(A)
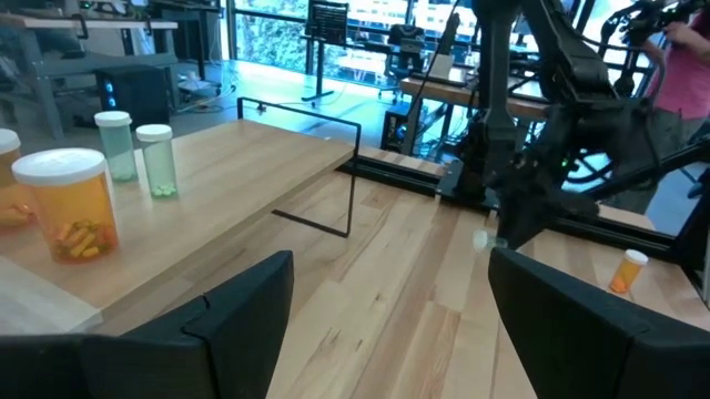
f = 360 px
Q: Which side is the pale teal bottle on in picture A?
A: left
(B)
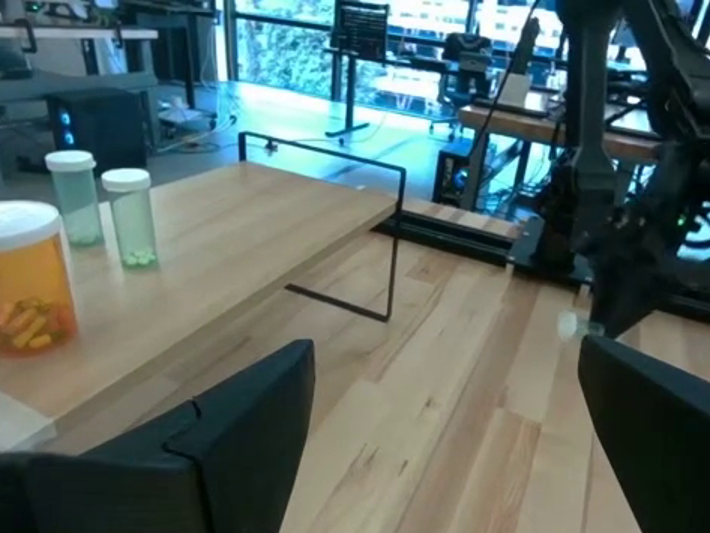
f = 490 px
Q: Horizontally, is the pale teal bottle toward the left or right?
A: left
